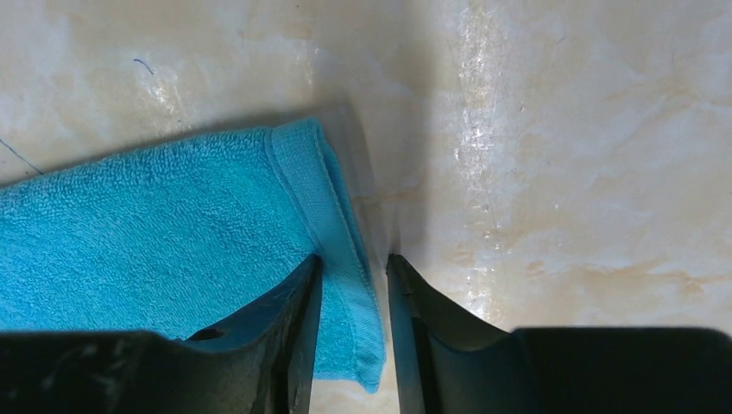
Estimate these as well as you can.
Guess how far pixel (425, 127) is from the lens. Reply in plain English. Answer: Approximately 12.1 centimetres.
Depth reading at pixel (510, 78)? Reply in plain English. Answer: Depth: 11.2 centimetres.
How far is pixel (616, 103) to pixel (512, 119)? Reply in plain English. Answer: roughly 3.1 centimetres
